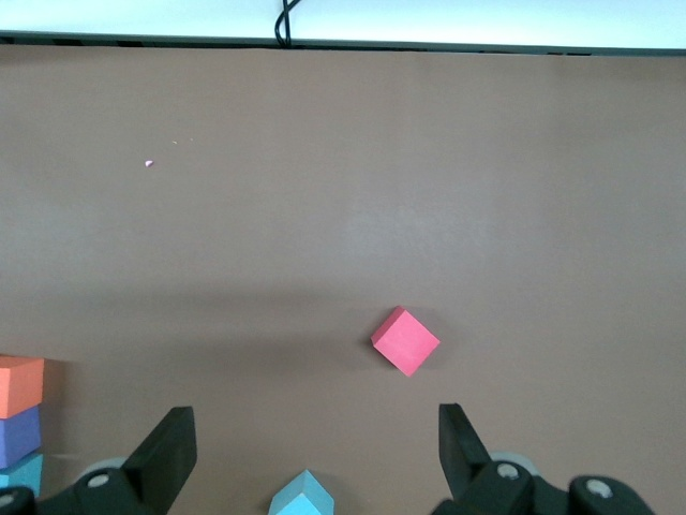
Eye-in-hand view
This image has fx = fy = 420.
**For my depth test, please say which of the spot at pixel (537, 410) and the spot at pixel (162, 442) is the farther object.**
spot at pixel (537, 410)

**Along the viewing direction, how far away is the spot at pixel (147, 288)? Use cm.**
56.8

**Taking depth into account, what's the distance between the spot at pixel (537, 410) and the spot at pixel (162, 442)? Use cm.**
56.8

**What's the depth of the spot at pixel (73, 386) in this frame? Use cm.**
56.7

**What is the Euclidean distance between the spot at pixel (299, 143) and the spot at pixel (191, 111)? Use cm.**
15.6

**Q: distance between the spot at pixel (147, 288) and the spot at pixel (73, 386)? Use cm.**
17.1

**Depth reading at the spot at pixel (299, 143)? Use cm.**
57.0

